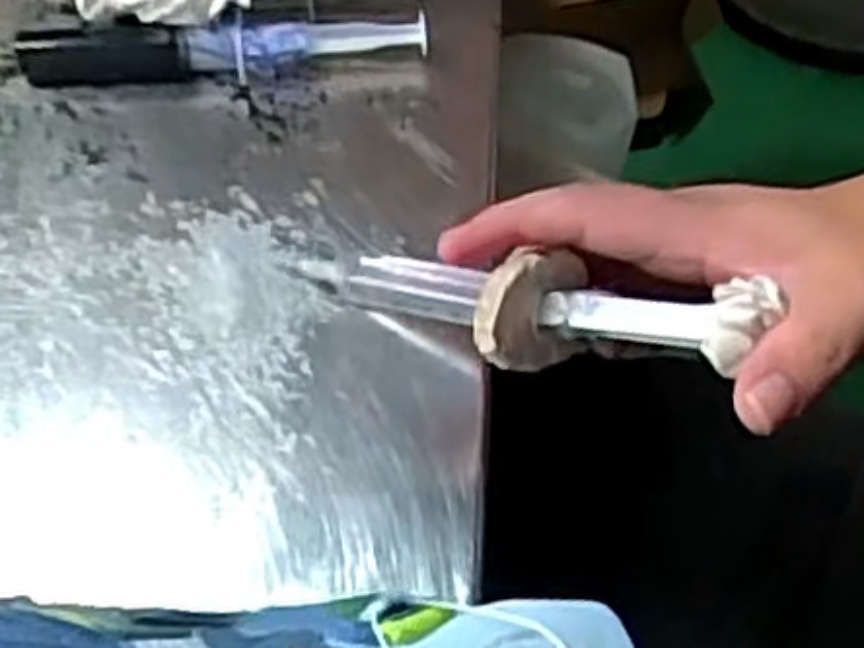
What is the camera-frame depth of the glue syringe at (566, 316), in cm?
38.2
